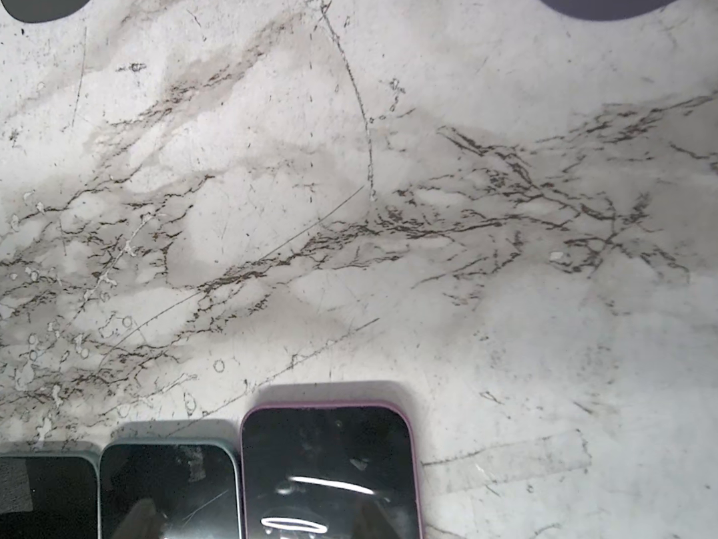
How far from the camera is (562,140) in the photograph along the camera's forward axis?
201mm

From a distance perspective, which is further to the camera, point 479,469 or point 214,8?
point 214,8

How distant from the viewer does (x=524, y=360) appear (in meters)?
0.19

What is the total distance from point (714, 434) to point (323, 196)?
160 mm

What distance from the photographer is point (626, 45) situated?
203 mm

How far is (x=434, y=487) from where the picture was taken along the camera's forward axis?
7.44 inches

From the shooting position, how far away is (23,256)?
21.2 centimetres

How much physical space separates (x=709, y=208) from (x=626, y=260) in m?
0.03

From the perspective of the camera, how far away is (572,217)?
197 mm

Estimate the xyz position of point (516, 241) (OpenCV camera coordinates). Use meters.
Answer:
(0.059, -0.010, 0.198)

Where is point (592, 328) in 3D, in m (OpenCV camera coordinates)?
(0.083, 0.021, 0.192)

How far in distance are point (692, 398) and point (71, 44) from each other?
0.32 m

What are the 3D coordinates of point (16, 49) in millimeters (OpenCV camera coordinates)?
(-201, -123, 227)

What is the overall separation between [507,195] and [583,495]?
0.354 feet

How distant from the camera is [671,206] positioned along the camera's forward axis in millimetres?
196

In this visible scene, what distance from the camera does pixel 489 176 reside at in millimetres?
201

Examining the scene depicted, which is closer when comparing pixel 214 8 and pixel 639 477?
pixel 639 477

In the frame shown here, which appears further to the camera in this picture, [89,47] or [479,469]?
[89,47]

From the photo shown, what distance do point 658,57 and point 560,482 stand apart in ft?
0.50

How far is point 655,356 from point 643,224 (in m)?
0.04

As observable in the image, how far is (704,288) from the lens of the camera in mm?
192
